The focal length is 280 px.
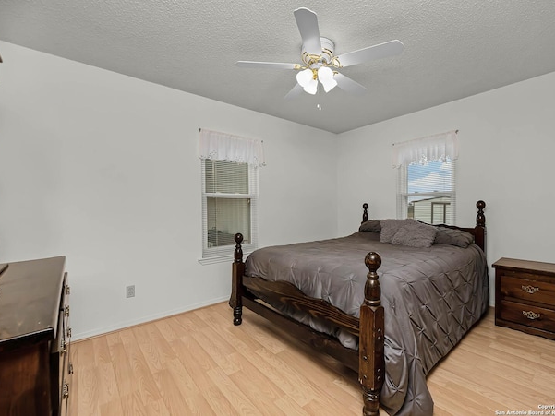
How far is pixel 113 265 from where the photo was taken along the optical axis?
2664 millimetres

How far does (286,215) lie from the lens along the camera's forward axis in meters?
4.04

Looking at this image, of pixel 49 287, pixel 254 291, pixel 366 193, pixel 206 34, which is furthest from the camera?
pixel 366 193

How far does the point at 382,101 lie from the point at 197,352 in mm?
3320

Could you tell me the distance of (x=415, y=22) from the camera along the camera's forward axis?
6.13ft

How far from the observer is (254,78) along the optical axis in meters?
2.75

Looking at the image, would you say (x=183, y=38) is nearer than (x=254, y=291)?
Yes

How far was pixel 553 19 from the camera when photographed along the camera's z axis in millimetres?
1819

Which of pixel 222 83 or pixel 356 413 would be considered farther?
pixel 222 83

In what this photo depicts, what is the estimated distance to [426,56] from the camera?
230 cm

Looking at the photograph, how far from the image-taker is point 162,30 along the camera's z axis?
201cm

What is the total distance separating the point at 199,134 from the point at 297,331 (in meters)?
2.35

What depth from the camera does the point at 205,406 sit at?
5.50ft

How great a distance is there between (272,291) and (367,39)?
2.11m

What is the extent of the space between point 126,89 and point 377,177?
11.1 ft

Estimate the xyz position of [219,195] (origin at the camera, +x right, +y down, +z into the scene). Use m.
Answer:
(-0.71, -0.16, 3.41)

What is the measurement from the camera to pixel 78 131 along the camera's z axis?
249 centimetres

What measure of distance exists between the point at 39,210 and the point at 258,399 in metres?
2.26

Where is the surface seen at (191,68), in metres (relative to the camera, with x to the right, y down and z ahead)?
(-0.79, -1.28, 2.55)

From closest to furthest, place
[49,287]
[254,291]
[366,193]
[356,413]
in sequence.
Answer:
[49,287]
[356,413]
[254,291]
[366,193]

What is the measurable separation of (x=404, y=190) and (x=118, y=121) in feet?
11.7

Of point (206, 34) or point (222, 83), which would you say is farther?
point (222, 83)

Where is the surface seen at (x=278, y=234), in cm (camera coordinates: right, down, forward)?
(2, 38, 395)
